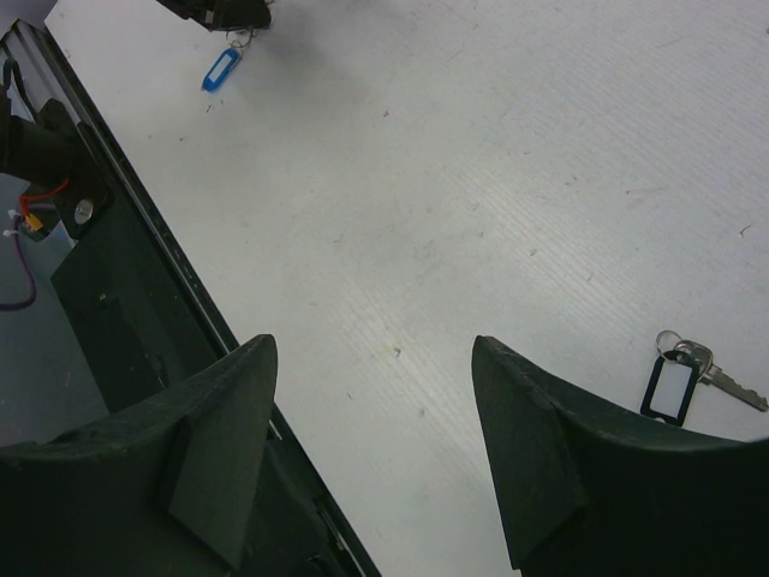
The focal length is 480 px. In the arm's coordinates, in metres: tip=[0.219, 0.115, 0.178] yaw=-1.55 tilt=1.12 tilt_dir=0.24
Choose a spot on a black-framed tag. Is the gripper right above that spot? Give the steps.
Black-framed tag: at (674, 379)
Spot straight below the gripper: (489, 366)
Error right in the image ≈ 0.106 m
Error up in the image ≈ -0.009 m
Image right, in the arm's axes = (cos(yaw), sin(yaw)) = (cos(-1.55), sin(-1.55)) = (0.021, -1.000)
Image up, in the arm's axes = (-sin(yaw), cos(yaw)) = (1.000, 0.021)
Move = error right * image right + error up * image up = 0.106 * (0.021, -1.000) + (-0.009) * (1.000, 0.021) = (-0.007, -0.106) m
Target = tip + move = (0.219, 0.115) + (-0.007, -0.106) = (0.212, 0.009) m
Distance to move = sqrt((-0.007)^2 + (-0.106)^2) = 0.106 m
Lined up (within 0.02 m)? 0.106 >= 0.02, so no
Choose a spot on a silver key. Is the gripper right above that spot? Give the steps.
Silver key: at (711, 375)
Spot straight below the gripper: (489, 366)
Error right in the image ≈ 0.124 m
Error up in the image ≈ -0.008 m
Image right, in the arm's axes = (cos(yaw), sin(yaw)) = (cos(-1.55), sin(-1.55)) = (0.021, -1.000)
Image up, in the arm's axes = (-sin(yaw), cos(yaw)) = (1.000, 0.021)
Move = error right * image right + error up * image up = 0.124 * (0.021, -1.000) + (-0.008) * (1.000, 0.021) = (-0.005, -0.124) m
Target = tip + move = (0.219, 0.115) + (-0.005, -0.124) = (0.214, -0.009) m
Distance to move = sqrt((-0.005)^2 + (-0.124)^2) = 0.124 m
Lined up (within 0.02 m)? 0.124 >= 0.02, so no
